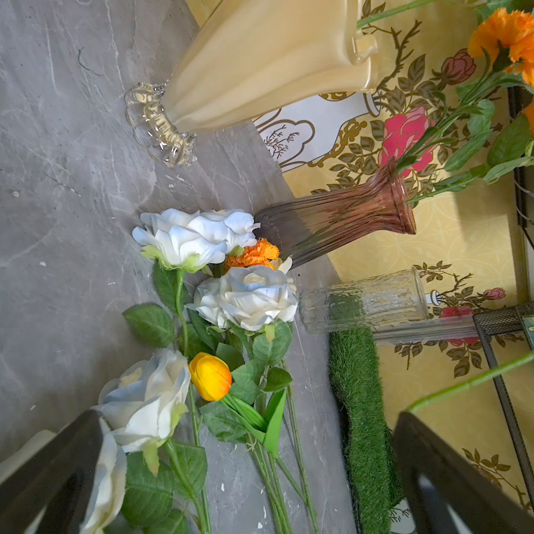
Q: By how much should the gripper move forward to bring its tips level with the orange marigold at (517, 30)?
A: 0.245 meters
Q: How far must the jaws travel forward to reach the level of the yellow tulip at (209, 370)?
A: 0.136 meters
Q: Tell me the horizontal and vertical moves to align the end effector with the orange marigold at (517, 30).
A: right by 0.234 meters, then up by 0.136 meters
Q: In order to align with the yellow tulip at (209, 370), should the arm translate left or right?
A: left
